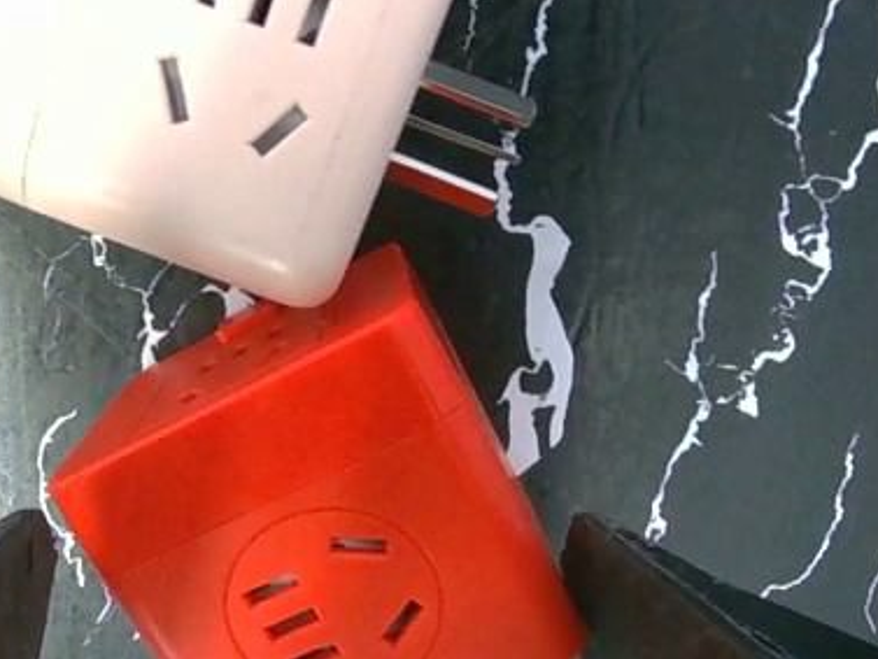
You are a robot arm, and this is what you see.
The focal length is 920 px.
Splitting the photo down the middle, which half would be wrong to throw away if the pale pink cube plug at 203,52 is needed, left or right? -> left
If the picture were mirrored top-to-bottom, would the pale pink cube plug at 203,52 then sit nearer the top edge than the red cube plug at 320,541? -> no
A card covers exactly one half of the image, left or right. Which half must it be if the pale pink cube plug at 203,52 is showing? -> right
